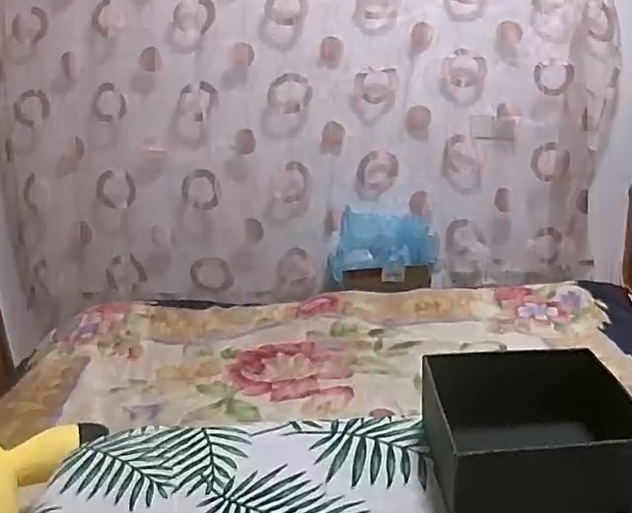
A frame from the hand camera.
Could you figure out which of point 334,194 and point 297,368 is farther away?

point 334,194

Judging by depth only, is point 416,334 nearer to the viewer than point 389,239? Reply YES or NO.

YES

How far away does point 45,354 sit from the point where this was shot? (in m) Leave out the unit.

1.33

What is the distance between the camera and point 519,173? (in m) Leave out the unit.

2.17

